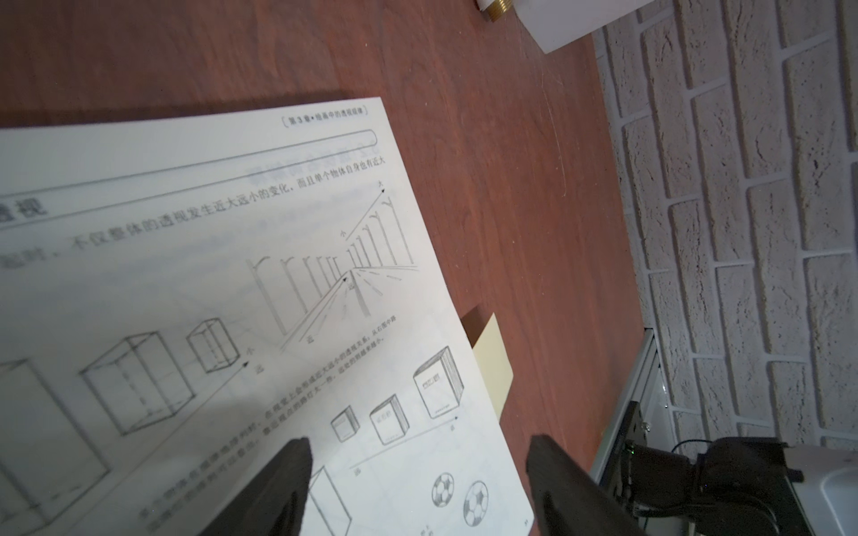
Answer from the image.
Relative to the gripper, how far over to the left or right is the printed page in mm? No need to be exact. Count left as positive.
+66
Relative to the gripper, how far over to the left or right is the yellow sticky note in mm? No need to be exact. Use signs: + is left.
-45
